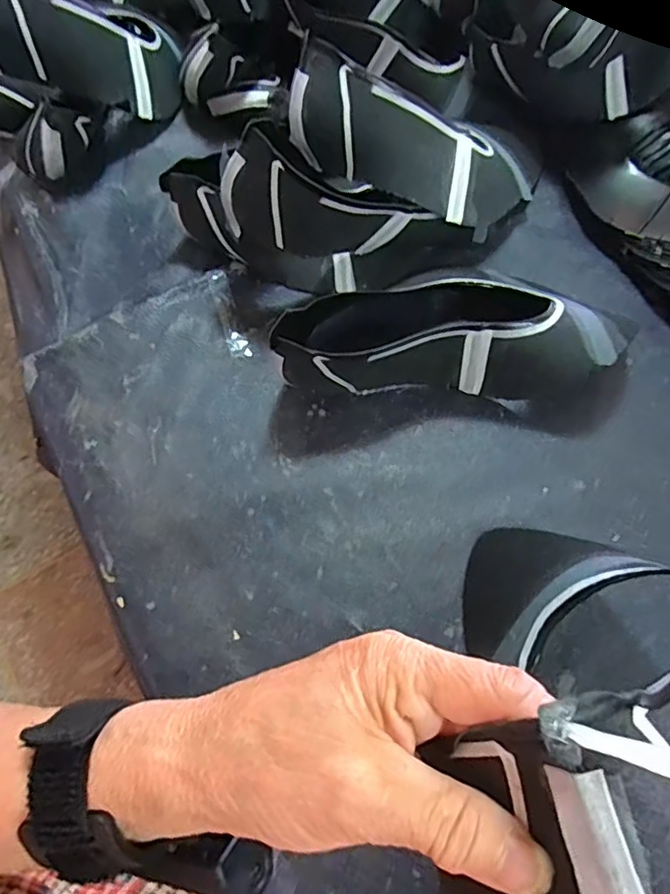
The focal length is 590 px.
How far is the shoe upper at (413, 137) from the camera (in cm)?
45.2
